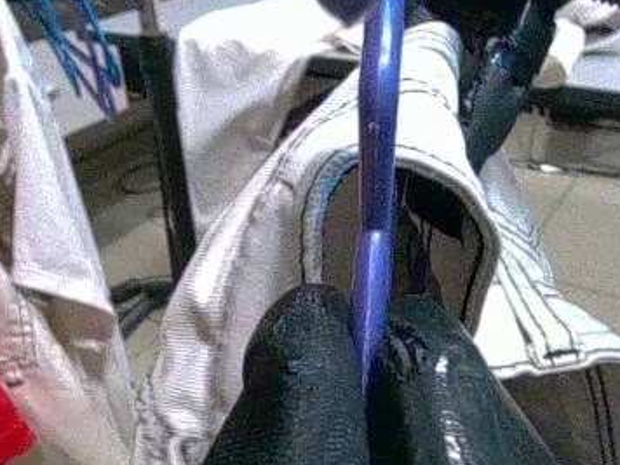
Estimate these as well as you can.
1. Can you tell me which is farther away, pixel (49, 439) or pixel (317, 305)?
Pixel (49, 439)
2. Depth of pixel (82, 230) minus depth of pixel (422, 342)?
About 19.2 inches
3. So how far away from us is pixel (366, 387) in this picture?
About 3.0 inches
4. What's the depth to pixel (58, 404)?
About 21.2 inches
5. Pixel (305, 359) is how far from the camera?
About 2.8 inches
